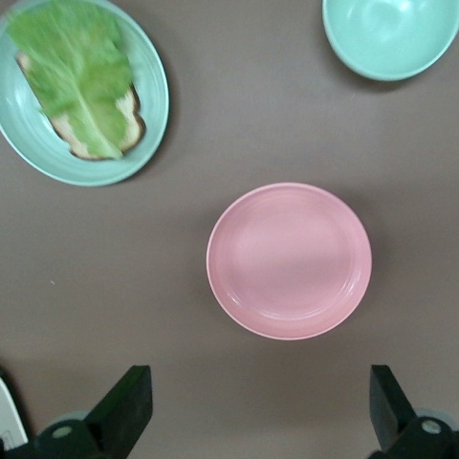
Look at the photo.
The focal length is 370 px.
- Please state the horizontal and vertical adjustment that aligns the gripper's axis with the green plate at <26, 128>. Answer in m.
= left 0.286, then up 0.159
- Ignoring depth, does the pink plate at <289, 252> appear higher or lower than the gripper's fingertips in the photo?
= higher
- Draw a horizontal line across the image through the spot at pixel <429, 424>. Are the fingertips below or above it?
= above
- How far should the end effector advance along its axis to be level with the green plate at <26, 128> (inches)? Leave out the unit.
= 10.6
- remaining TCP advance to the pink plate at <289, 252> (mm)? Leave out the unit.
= 294
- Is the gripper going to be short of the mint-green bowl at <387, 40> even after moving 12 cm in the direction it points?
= yes
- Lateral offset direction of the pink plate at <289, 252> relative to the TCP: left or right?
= right
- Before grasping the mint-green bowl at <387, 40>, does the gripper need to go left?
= no
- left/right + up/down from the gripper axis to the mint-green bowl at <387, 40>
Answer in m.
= right 0.120, then up 0.249
